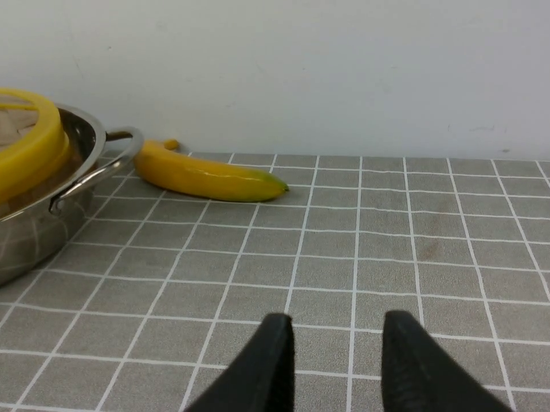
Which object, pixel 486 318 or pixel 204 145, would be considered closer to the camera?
pixel 486 318

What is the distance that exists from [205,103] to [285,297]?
26.3cm

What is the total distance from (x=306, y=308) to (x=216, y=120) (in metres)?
0.274

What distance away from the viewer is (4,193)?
35.1 centimetres

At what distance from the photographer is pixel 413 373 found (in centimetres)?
8.2

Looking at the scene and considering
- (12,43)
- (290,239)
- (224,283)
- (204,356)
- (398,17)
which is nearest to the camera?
(204,356)

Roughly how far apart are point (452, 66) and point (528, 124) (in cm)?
10.3

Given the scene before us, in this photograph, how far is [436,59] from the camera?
1.583 feet

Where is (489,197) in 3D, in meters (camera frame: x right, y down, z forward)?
(0.193, -0.008, 0.456)

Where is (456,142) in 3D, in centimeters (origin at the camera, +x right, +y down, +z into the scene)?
(18.9, -6.6, 52.9)

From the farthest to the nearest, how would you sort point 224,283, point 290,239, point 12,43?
1. point 12,43
2. point 290,239
3. point 224,283

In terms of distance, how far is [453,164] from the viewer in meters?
0.514

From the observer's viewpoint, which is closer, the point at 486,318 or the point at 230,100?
the point at 486,318

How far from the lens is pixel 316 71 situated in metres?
0.505

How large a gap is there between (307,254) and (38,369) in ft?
0.625

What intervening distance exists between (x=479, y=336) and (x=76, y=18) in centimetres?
44.8

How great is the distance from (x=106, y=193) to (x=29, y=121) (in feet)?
0.305

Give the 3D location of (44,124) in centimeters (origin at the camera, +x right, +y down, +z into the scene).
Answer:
(-16.7, -5.9, 39.2)

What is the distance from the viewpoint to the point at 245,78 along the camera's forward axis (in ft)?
1.701

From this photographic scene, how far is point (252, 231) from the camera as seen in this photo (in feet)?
1.391

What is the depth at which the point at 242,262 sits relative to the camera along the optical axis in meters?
0.390

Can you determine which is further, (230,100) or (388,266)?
(230,100)

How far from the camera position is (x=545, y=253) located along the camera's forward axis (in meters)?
0.382
